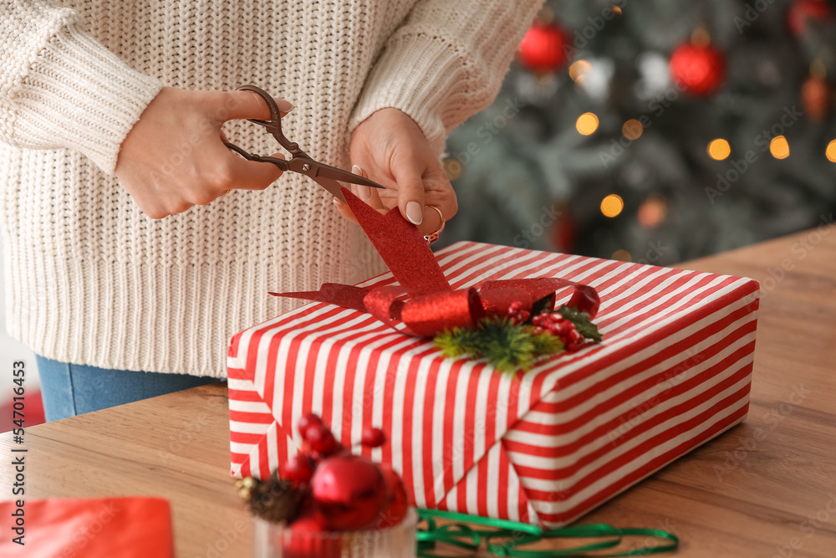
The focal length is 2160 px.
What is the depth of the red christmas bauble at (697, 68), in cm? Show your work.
Edges: (669, 67), (724, 67)
Actual size ≈ 11.0 cm
Apparent size = 724 − 669 = 55 px
Distance = focal length × actual size ÷ apparent size = 2160 × 11.0 ÷ 55 = 432.0 cm
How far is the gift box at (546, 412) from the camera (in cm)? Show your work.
Edges: (230, 342), (747, 413)
Actual size ≈ 35.6 cm
Apparent size = √((747 − 230)² + (413 − 342)²) = 522 px
Distance = focal length × actual size ÷ apparent size = 2160 × 35.6 ÷ 522 = 147.3 cm
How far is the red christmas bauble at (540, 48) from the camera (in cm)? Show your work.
Edges: (519, 47), (569, 47)
Actual size ≈ 9.9 cm
Apparent size = 569 − 519 = 50 px
Distance = focal length × actual size ÷ apparent size = 2160 × 9.9 ÷ 50 = 427.7 cm
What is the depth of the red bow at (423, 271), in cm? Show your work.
Edges: (344, 196), (599, 300)
Actual size ≈ 19.7 cm
Apparent size = √((599 − 344)² + (300 − 196)²) = 275 px
Distance = focal length × actual size ÷ apparent size = 2160 × 19.7 ÷ 275 = 154.7 cm
